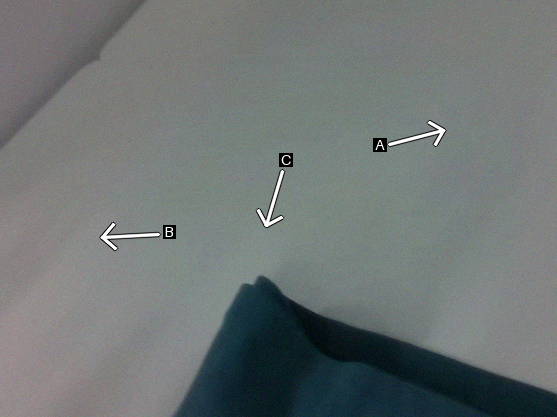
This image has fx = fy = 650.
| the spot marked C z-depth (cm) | 41.6 |
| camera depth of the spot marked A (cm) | 39.2 |
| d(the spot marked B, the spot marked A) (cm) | 27.1 |
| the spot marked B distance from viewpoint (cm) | 50.9 |
